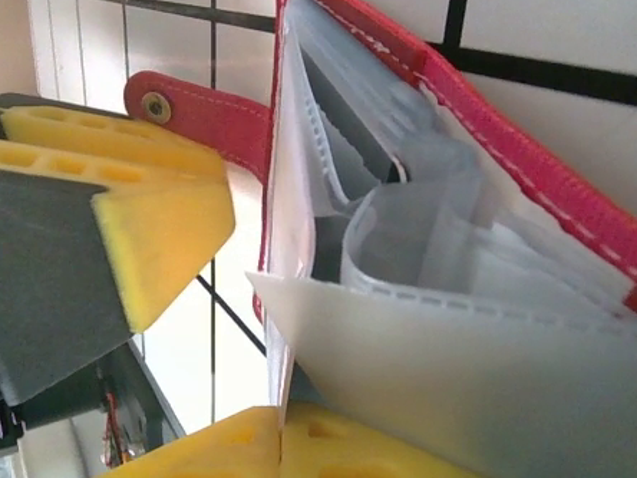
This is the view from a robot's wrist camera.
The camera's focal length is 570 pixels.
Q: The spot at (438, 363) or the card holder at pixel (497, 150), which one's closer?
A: That would be the spot at (438, 363).
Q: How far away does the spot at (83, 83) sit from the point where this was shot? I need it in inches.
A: 13.6 in, roughly.
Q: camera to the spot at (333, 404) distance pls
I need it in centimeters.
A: It's 8.3 cm away.
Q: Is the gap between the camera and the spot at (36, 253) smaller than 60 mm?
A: no
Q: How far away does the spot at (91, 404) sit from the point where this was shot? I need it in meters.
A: 0.370 m.
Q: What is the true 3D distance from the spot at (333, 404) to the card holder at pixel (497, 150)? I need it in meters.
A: My estimate is 0.046 m.
